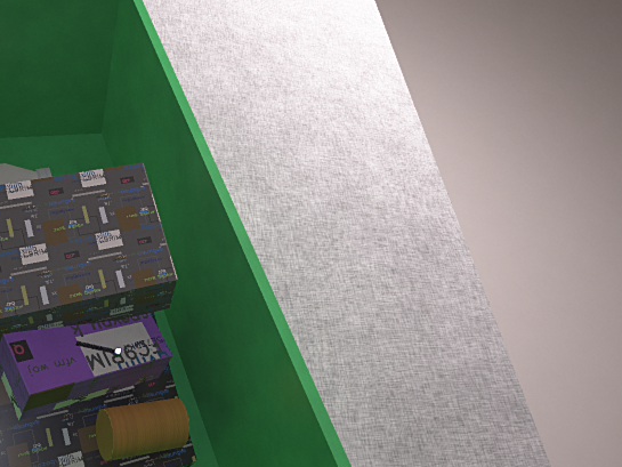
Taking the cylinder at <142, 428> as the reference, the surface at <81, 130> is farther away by 31 cm.
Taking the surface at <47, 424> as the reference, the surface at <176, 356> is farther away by 15 cm.
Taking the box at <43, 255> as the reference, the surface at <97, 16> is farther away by 24 cm.
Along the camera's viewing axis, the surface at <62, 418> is 53 cm out.
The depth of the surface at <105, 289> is 46 cm.
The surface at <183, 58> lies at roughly 98 cm from the camera.
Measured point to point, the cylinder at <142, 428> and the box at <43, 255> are 15 cm apart.
